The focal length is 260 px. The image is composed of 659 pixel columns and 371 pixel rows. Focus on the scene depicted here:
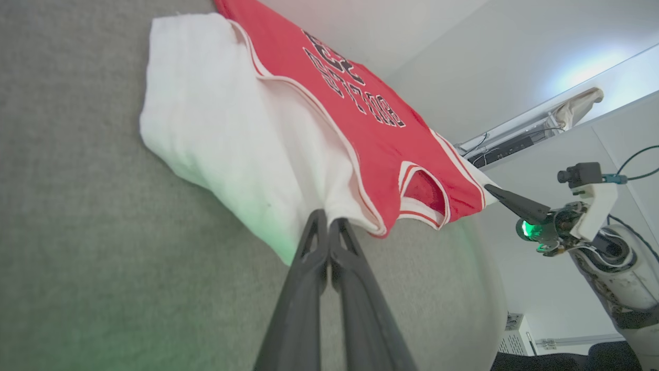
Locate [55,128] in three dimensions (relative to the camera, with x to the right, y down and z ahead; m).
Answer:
(-0.131, -0.027, 0.116)

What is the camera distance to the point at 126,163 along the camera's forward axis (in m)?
0.131

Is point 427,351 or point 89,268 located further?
point 427,351

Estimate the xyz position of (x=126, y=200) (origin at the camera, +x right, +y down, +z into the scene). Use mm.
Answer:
(-99, 7, 123)

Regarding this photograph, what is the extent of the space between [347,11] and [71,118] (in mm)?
422

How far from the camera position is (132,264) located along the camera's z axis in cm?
11.4

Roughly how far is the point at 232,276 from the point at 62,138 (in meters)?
0.107

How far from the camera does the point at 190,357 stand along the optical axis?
11.5cm

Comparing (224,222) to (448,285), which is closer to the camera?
(224,222)

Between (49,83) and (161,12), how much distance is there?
0.367 feet

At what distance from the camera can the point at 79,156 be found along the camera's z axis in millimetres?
118

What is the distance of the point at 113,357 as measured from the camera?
9.7cm

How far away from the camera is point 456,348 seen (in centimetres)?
28.9

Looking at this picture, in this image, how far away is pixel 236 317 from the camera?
0.135 m

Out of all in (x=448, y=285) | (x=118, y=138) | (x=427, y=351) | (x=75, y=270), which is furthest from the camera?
(x=448, y=285)

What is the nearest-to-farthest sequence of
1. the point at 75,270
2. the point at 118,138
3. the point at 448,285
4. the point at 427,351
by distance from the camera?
the point at 75,270 → the point at 118,138 → the point at 427,351 → the point at 448,285

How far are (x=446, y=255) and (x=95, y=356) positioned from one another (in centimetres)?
36.3

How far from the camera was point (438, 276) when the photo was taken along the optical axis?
1.042 feet

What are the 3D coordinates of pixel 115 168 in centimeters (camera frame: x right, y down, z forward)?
(-10.8, -0.9, 12.7)

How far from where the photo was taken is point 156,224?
0.421 ft

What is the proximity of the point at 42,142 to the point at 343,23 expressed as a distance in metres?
0.448

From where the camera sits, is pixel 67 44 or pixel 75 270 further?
pixel 67 44

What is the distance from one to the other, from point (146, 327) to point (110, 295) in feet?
0.066
